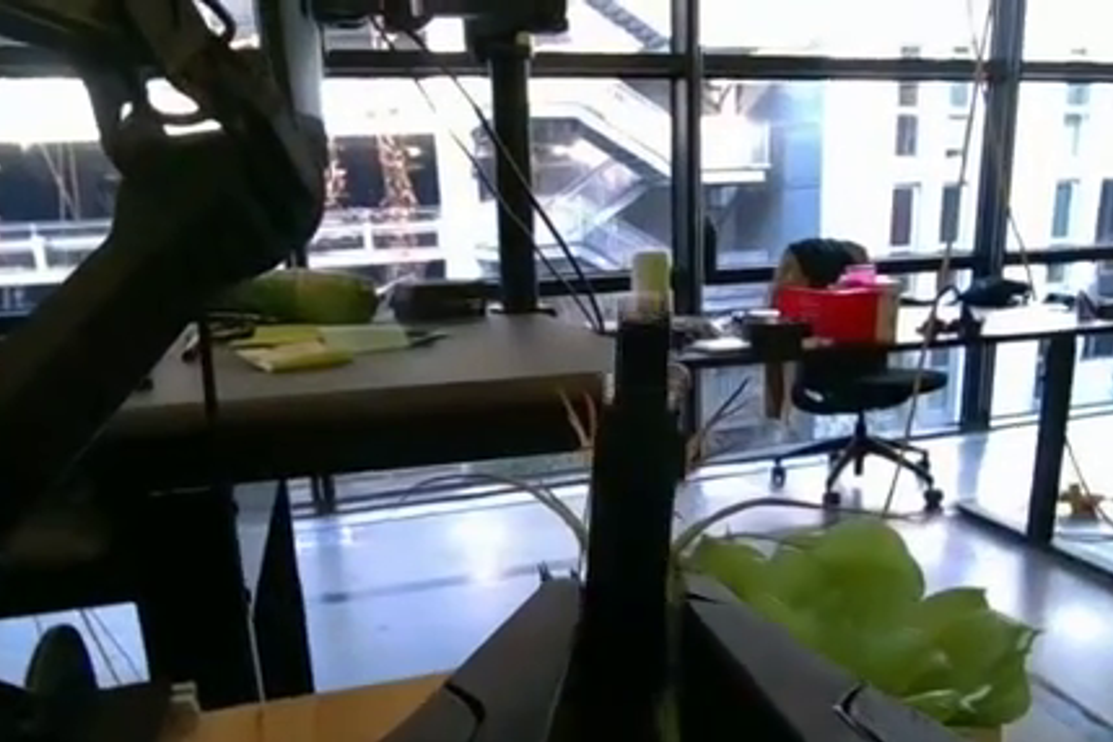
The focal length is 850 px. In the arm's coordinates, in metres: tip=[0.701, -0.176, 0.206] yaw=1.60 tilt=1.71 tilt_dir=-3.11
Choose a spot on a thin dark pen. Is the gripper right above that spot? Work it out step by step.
Thin dark pen: pixel (623, 520)
Where the gripper would land: (639, 613)
Offset right in the image ~ -0.002 m
Offset up in the image ~ -0.005 m (measured parallel to the ground, though from here the point appears above the landing spot)
Image right, in the arm's axes = (cos(yaw), sin(yaw)) = (cos(1.60), sin(1.60)) = (-0.029, 1.000)
Image up, in the arm's axes = (-sin(yaw), cos(yaw)) = (-1.000, -0.029)
Move = offset right * image right + offset up * image up = -0.002 * (-0.029, 1.000) + (-0.005) * (-1.000, -0.029) = (0.005, -0.002) m
Goal = tip + move = (0.701, -0.176) + (0.005, -0.002) = (0.706, -0.178) m
Distance to move = sqrt(0.005**2 + (-0.002)**2) = 0.005 m
Lined up (within 0.02 m)? 0.005 < 0.02, so yes
